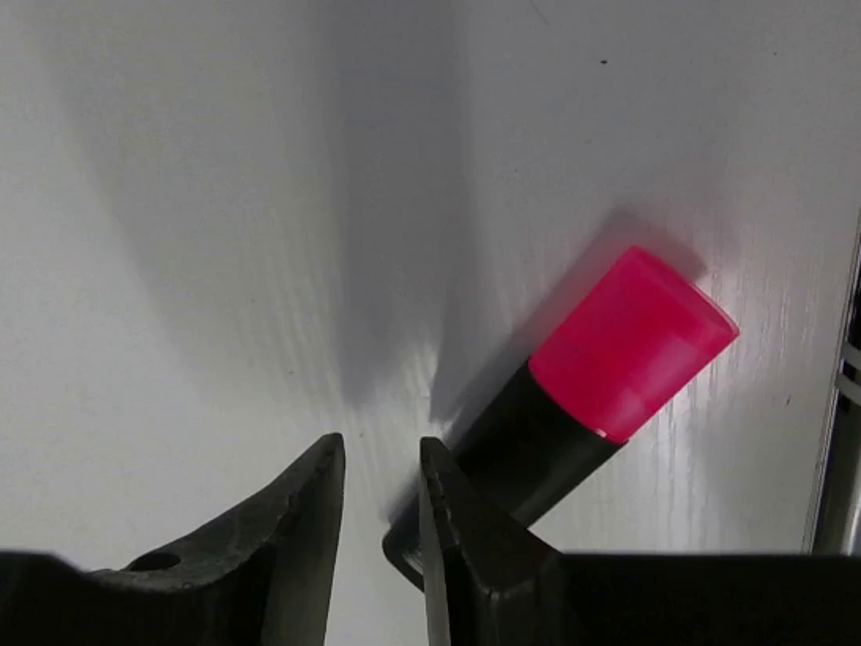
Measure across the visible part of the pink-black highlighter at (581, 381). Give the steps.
Actual size ≈ 2.5 cm
Edge pixels: (544, 344), (632, 432)
Apparent size = √((632 − 544)² + (432 − 344)²) = 124 px
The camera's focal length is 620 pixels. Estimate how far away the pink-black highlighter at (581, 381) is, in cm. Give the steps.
Depth = focal length × actual size ÷ apparent size = 620 × 2.5 ÷ 124 = 12.5 cm
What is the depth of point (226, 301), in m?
0.146
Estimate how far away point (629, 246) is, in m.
0.123
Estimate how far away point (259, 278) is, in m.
0.141
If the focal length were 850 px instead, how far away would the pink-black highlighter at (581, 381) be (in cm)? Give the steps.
Depth = focal length × actual size ÷ apparent size = 850 × 2.5 ÷ 124 = 17.1 cm
